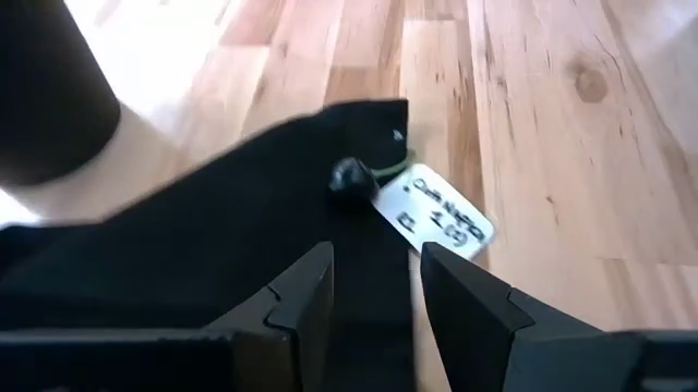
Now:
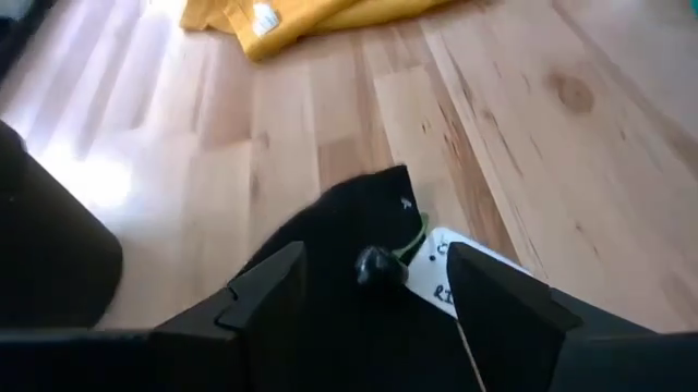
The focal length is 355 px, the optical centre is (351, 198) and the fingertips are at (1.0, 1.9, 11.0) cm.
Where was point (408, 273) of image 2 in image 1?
[379, 194]
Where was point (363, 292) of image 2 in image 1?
[333, 198]
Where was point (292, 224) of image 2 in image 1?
[286, 125]
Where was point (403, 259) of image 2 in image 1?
[379, 180]
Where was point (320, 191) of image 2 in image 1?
[322, 106]
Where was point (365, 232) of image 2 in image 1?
[352, 149]
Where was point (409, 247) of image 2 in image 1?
[388, 172]
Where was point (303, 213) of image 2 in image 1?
[300, 119]
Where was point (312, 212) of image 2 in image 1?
[308, 120]
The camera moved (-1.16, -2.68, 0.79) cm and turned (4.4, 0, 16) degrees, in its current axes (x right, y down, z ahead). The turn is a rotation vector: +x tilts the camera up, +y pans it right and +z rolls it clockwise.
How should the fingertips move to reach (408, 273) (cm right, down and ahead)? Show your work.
In image 1: (379, 194)
Lens distortion: small
Without the rotation = (379, 194) rotated by (-4.4, 0, -16) degrees = (381, 213)
Disparity in y = 213 - 273 = -60 px
Pixels from centre = 213 - 198 = 15 px
Depth = (focal length · move down - pixels from centre · move ahead) / disparity = (355 · (-2.68) - 15 · 0.79) / (-60) = (-951.4 - 11.85) / (-60) = -963.25 / (-60) = 16.1 cm
Right of the camera = (x - centre x) · depth / focal length = (408 - 351) · 16.1 / 355 = 2.6 cm
Down from the camera = (y - centre y) · depth / focal length = (273 - 198) · 16.1 / 355 = 3.4 cm
Offset = (right, down, depth) - fingertips = (2.6, 3.4, 16.1) - (1.0, 1.9, 11.0) = (1.6, 1.5, 5.1) cm
If I closed now, would that point be between the fingertips? no
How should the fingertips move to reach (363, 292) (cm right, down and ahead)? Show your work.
In image 1: (333, 198)
Lens distortion: small
Without the rotation = (333, 198) rotated by (-4.4, 0, -16) degrees = (337, 230)
Disparity in y = 230 - 292 = -62 px
Pixels from centre = 230 - 198 = 32 px
Depth = (focal length · move down - pixels from centre · move ahead) / disparity = (355 · (-2.68) - 32 · 0.79) / (-62) = (-951.4 - 25.28) / (-62) = -976.68 / (-62) = 15.8 cm
Right of the camera = (x - centre x) · depth / focal length = (363 - 351) · 15.8 / 355 = 0.5 cm
Down from the camera = (y - centre y) · depth / focal length = (292 - 198) · 15.8 / 355 = 4.2 cm
Offset = (right, down, depth) - fingertips = (0.5, 4.2, 15.8) - (1.0, 1.9, 11.0) = (-0.5, 2.3, 4.8) cm
If I closed now, would that point be between the fingertips? no
